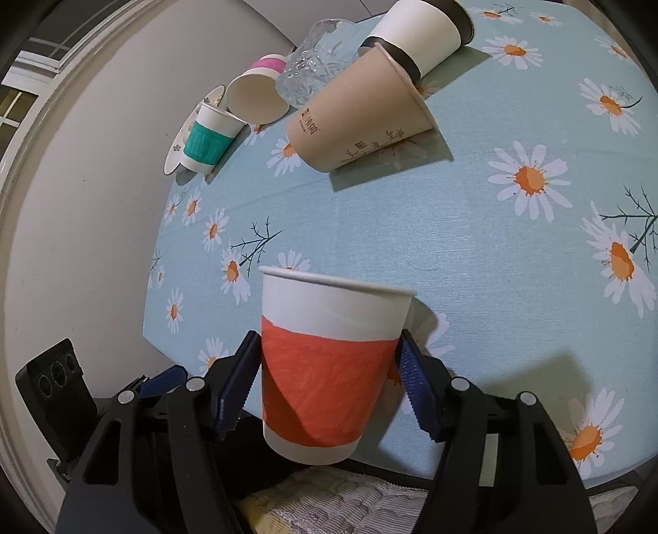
Camera-wise, the point at (264, 200) or the point at (350, 234), which is closer?

the point at (350, 234)

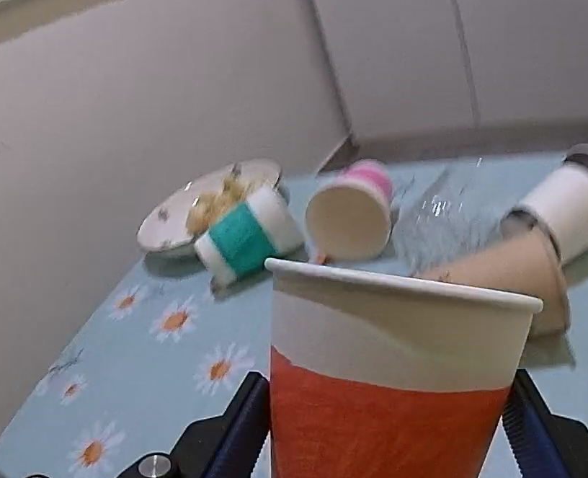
Camera-wise, the point at (435, 100) or the point at (551, 369), which is closer?

the point at (551, 369)

